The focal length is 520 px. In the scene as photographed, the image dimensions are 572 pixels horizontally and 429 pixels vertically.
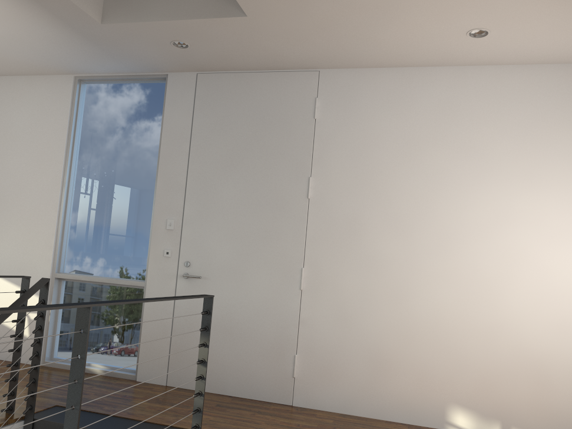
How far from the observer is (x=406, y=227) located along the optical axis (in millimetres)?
3231

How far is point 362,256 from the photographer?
328cm

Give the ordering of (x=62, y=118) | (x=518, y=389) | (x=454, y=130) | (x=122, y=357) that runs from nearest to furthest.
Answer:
(x=518, y=389), (x=454, y=130), (x=122, y=357), (x=62, y=118)

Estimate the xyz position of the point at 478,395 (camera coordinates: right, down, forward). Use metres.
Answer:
(1.11, 1.05, 3.01)

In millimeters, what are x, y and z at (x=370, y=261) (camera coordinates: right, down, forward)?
(527, 297, 3262)

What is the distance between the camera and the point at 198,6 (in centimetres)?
294

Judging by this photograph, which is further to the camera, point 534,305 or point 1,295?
point 1,295

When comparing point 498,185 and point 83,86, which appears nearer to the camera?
point 498,185

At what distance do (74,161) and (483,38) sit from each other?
2.98 m

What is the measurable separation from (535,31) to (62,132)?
3259 mm

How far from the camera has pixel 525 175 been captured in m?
3.09

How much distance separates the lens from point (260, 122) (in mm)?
3565

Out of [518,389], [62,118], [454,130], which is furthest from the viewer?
[62,118]

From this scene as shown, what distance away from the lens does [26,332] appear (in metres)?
3.86

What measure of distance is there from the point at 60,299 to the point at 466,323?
289cm

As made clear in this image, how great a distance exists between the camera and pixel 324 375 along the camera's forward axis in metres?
3.25

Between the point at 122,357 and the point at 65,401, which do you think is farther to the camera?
the point at 122,357

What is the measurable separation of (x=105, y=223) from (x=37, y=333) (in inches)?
51.7

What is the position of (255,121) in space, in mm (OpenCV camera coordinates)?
(-209, -636, 3577)

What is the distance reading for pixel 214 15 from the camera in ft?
9.54

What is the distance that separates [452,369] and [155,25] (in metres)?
2.66

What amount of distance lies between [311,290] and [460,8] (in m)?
1.81

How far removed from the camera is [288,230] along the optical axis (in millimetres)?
3422
